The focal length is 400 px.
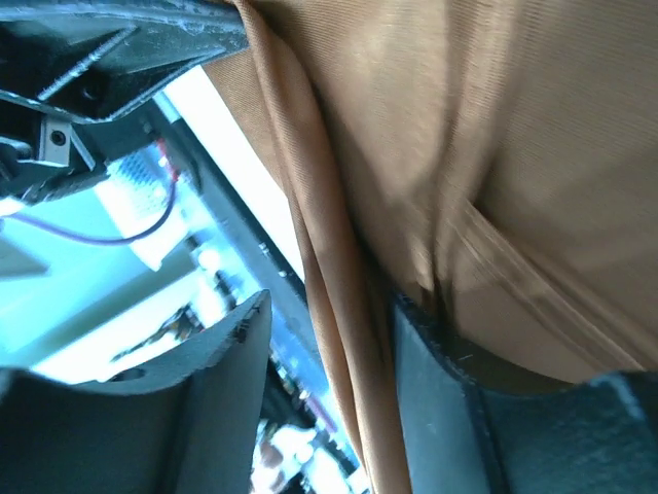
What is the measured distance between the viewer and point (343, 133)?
12.9cm

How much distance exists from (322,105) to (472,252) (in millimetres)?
67

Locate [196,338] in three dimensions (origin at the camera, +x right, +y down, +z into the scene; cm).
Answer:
(-3.3, 2.1, 9.6)

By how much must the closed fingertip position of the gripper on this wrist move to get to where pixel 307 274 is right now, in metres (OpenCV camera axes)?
(-0.009, -0.008, 0.003)

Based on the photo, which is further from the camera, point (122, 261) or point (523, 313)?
point (122, 261)

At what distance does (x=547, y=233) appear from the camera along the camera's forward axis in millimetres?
85

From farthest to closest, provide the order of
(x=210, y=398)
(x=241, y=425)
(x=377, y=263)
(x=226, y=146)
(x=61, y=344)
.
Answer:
1. (x=61, y=344)
2. (x=226, y=146)
3. (x=377, y=263)
4. (x=241, y=425)
5. (x=210, y=398)

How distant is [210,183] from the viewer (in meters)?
0.398

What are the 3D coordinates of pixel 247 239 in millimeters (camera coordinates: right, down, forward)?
(-83, -10, 387)

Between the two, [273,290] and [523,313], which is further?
[273,290]

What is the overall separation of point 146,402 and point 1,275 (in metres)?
1.150

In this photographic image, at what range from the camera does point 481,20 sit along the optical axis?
0.070 metres

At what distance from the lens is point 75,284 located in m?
1.782

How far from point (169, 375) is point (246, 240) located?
329mm

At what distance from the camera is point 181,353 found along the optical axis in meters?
0.086

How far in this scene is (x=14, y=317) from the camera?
1707 millimetres

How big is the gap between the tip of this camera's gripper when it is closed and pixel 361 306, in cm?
1.3

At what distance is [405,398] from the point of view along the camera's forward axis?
113 mm

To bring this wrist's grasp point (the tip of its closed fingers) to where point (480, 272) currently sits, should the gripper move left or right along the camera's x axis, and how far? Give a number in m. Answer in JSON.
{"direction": "right", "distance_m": 0.042}

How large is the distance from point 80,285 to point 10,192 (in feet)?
5.622

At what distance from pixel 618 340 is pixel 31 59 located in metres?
0.197

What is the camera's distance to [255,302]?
12.4 centimetres

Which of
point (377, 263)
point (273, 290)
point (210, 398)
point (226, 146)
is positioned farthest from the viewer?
point (273, 290)

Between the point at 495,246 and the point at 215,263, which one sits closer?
the point at 495,246

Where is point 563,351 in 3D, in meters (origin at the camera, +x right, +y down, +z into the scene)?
(0.058, 0.026, 0.101)

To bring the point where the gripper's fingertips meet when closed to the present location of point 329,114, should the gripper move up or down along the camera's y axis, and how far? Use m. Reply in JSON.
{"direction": "up", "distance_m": 0.061}
